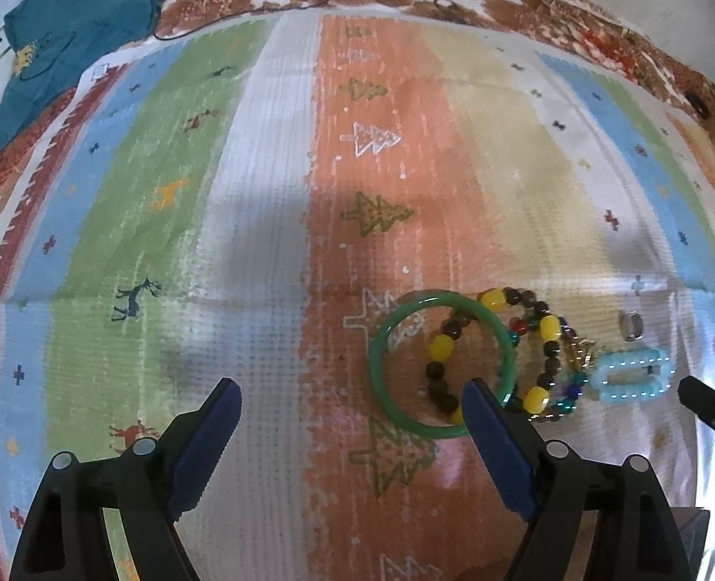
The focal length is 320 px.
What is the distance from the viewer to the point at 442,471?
0.440 ft

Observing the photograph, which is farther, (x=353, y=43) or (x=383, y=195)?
(x=353, y=43)

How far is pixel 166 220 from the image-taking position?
18.0 centimetres

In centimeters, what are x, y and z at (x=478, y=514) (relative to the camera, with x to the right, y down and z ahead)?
(6.2, 11.1, 12.5)

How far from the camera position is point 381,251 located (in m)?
0.179

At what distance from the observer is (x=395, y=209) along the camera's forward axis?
19.0 cm

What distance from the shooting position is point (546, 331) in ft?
0.505

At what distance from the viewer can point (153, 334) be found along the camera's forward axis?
0.150m

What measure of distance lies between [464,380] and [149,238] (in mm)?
204

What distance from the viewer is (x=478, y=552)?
116mm

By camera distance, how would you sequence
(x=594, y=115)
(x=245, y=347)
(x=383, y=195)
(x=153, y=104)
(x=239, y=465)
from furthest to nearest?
(x=594, y=115) > (x=153, y=104) > (x=383, y=195) > (x=245, y=347) > (x=239, y=465)

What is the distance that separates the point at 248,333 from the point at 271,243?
0.053 metres

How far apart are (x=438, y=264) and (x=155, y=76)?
0.389m

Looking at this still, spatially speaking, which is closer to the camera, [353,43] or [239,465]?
[239,465]

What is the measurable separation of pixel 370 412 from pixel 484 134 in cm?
22.1

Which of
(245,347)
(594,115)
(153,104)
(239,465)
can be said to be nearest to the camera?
(239,465)

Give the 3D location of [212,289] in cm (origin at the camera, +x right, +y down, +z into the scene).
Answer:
(-7.8, -0.1, 16.2)

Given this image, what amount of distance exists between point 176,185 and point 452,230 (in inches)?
7.36

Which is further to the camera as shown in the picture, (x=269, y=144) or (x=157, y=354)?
(x=269, y=144)

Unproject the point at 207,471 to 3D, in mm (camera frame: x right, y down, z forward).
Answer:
(-42, 51, 74)

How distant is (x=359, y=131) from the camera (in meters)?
0.216

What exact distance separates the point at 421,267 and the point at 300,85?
0.641 feet

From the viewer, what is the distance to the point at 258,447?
0.133 meters
